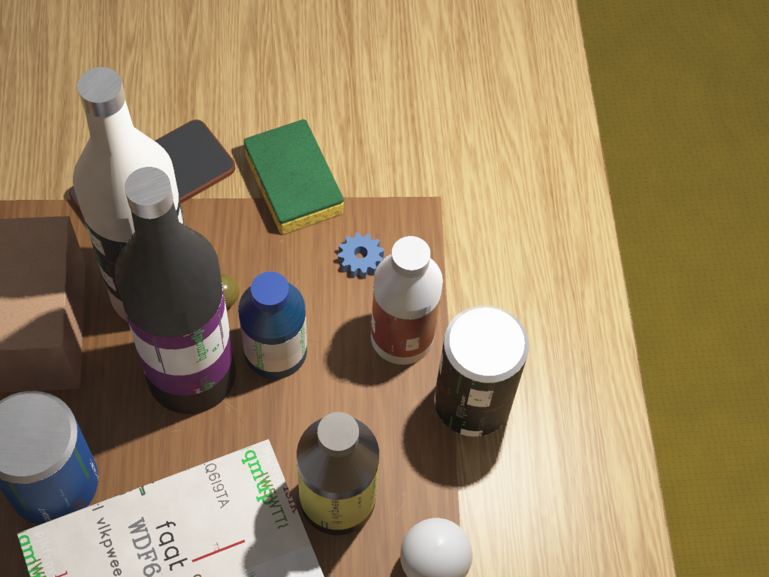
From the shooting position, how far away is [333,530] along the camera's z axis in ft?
3.485

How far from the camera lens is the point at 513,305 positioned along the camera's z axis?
3.867ft

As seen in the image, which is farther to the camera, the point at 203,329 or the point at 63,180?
the point at 63,180

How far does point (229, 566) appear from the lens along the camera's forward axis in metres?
1.027

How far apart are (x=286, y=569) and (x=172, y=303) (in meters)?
0.234

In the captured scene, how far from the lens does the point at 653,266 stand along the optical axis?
6.787 feet

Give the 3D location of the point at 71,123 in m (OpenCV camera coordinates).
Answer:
(-0.296, -0.156, 1.252)

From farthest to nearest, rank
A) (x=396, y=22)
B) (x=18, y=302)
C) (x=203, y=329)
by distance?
(x=396, y=22), (x=18, y=302), (x=203, y=329)

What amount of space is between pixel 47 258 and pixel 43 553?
9.36 inches

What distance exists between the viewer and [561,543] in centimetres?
107.9

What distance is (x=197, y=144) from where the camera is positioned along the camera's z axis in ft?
4.050

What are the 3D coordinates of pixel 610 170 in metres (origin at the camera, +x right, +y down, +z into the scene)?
(0.367, -0.192, 2.149)

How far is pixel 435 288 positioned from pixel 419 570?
22.1cm

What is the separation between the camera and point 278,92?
1.277 metres

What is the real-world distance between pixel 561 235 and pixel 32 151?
0.497m

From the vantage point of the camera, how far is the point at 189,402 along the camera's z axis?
1.096 m

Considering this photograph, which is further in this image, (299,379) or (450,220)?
(450,220)
